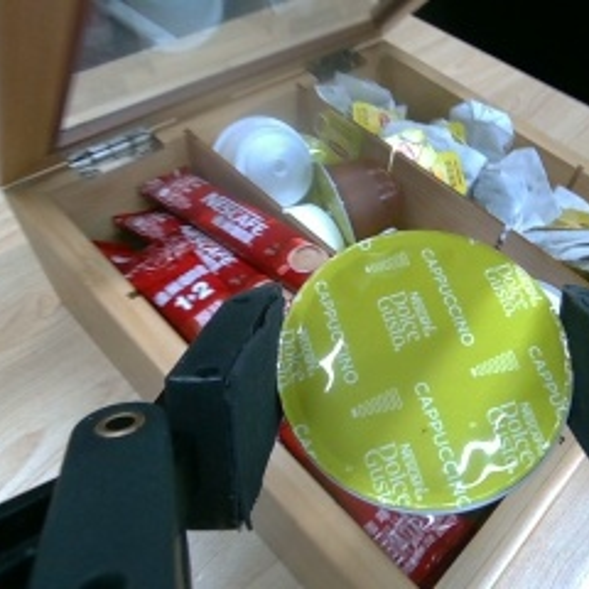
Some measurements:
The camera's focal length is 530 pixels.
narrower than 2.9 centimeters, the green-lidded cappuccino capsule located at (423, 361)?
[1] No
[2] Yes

[1] No

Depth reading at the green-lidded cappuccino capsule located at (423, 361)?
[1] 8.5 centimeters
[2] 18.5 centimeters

[1] 8.5 centimeters

